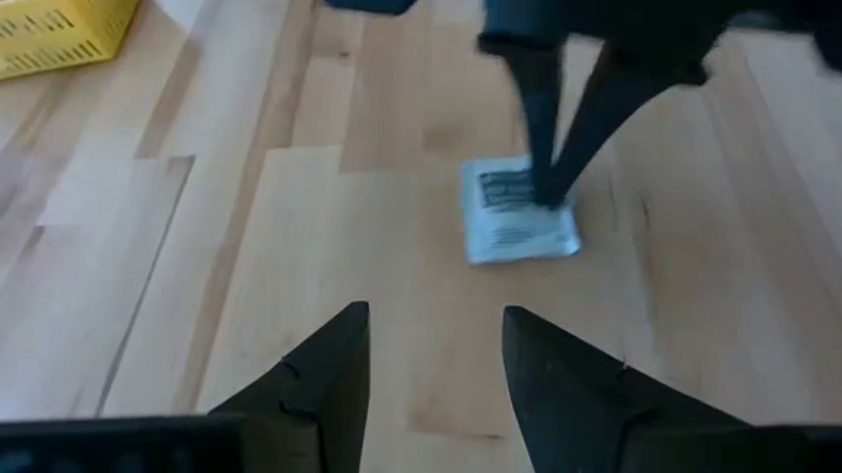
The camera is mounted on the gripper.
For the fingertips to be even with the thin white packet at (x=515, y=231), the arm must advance 9.3 centimeters.
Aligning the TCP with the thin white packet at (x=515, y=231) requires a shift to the right.
